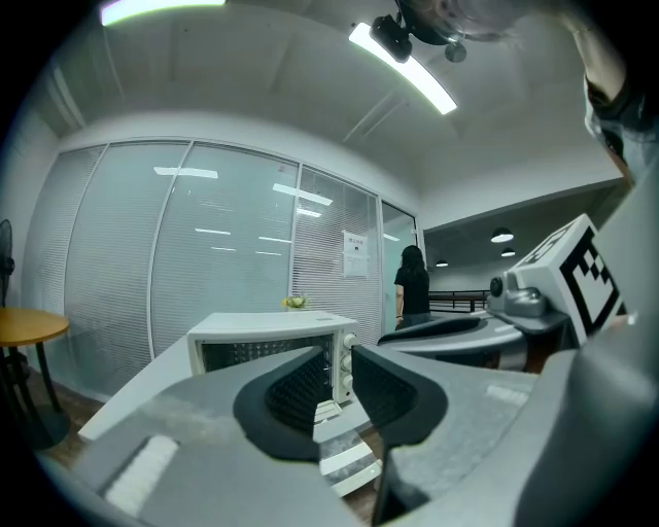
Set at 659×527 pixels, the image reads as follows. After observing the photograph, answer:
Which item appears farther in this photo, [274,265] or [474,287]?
[474,287]

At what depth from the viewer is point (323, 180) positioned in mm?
1586

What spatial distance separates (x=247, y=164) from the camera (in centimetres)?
119.9

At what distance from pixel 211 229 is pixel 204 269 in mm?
316

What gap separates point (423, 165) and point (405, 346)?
3503 mm

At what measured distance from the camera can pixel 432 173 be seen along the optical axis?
2.282m

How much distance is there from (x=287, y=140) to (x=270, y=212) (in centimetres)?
96.4

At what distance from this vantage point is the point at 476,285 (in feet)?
10.148

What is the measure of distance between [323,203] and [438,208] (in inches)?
76.76

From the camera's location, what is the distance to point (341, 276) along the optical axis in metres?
1.540

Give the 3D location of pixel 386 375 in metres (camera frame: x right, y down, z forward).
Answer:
(0.027, 0.055, 0.066)

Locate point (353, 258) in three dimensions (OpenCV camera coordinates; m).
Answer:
(0.218, -0.072, 1.647)

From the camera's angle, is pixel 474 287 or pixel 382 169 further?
pixel 474 287

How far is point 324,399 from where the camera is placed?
1.230ft

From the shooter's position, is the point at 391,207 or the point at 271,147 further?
the point at 391,207

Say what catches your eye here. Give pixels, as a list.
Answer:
- oven [274, 346]

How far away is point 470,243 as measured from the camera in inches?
129.91

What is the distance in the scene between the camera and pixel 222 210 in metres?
1.069
